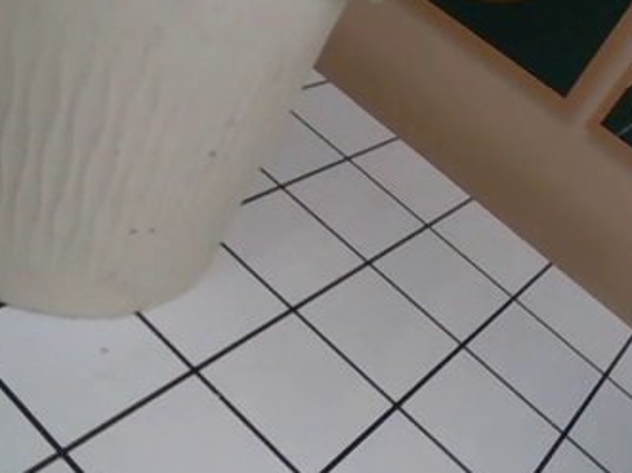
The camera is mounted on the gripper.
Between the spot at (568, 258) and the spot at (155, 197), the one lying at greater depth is the spot at (568, 258).
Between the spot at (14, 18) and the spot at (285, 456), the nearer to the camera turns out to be the spot at (14, 18).
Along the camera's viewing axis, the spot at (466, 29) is 78.1 centimetres out.
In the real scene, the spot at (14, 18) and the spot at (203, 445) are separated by 24.1 centimetres, point to point.
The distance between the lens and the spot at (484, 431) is 52.0 centimetres.
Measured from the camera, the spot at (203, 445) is 42.4 centimetres away.
